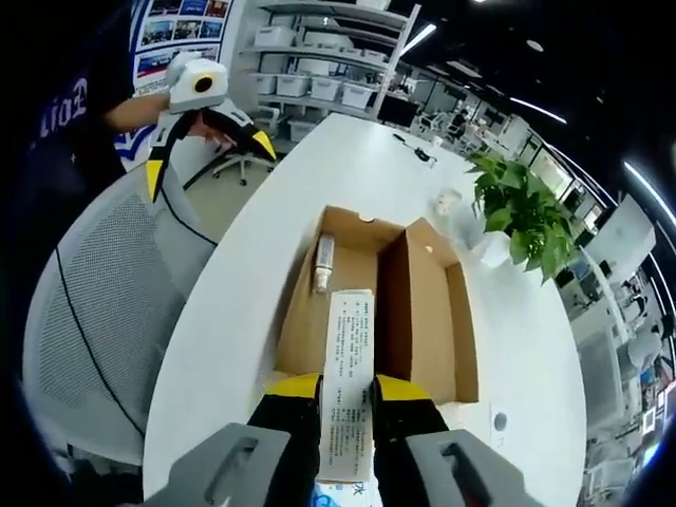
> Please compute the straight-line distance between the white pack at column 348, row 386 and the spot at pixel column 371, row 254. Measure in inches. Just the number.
14.5
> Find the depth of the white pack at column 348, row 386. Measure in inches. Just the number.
4.1
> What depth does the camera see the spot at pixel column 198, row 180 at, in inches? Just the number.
63.4
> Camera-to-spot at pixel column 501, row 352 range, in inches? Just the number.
15.5
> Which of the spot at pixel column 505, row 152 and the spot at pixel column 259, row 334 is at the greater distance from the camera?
spot at pixel column 505, row 152
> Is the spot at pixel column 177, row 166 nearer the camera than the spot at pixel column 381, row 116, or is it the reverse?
spot at pixel column 177, row 166
